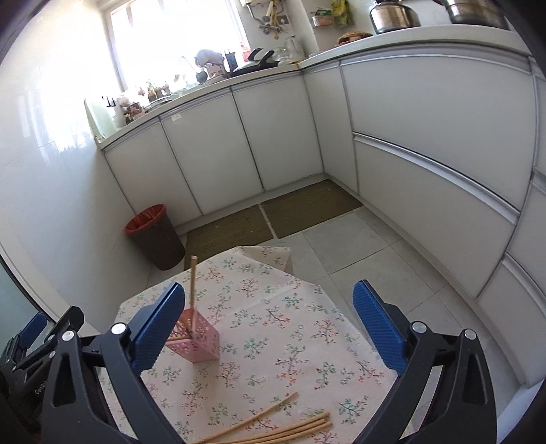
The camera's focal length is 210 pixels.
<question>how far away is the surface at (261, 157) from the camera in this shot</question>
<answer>115.5cm.</answer>
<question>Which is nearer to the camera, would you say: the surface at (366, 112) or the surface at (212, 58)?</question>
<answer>The surface at (366, 112).</answer>
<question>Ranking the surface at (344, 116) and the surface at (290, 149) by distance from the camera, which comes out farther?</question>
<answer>The surface at (290, 149).</answer>
